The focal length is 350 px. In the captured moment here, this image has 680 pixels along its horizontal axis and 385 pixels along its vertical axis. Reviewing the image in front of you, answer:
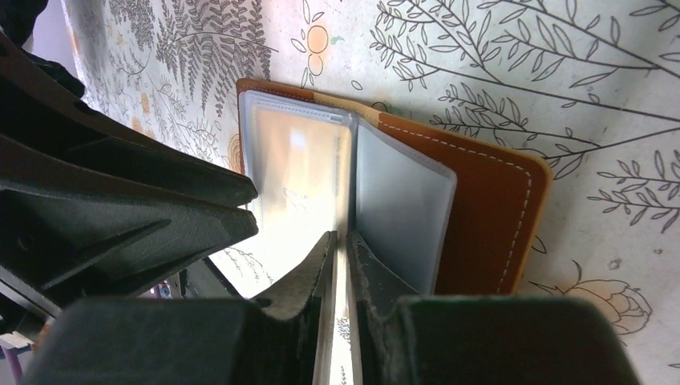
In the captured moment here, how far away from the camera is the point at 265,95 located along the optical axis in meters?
0.172

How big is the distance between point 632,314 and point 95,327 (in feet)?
0.375

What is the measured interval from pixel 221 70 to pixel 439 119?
5.76 inches

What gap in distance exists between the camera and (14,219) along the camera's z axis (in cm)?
11.9

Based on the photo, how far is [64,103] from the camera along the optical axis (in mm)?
141

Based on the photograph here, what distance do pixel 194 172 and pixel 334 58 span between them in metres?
0.082

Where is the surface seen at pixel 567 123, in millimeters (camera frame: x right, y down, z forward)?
(57, -19, 88)

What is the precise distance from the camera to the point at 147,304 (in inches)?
1.30

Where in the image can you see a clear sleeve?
(400, 200)

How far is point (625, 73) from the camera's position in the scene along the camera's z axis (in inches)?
3.06

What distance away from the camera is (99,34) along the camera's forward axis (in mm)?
369

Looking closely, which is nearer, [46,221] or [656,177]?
[656,177]

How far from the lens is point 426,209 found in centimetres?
10.9

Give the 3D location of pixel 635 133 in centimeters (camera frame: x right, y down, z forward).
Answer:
(6.7, -1.5, 7.9)

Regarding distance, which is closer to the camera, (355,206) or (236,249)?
(355,206)

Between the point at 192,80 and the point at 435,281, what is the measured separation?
20.9 cm

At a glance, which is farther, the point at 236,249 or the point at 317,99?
the point at 236,249

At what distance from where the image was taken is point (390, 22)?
0.384ft
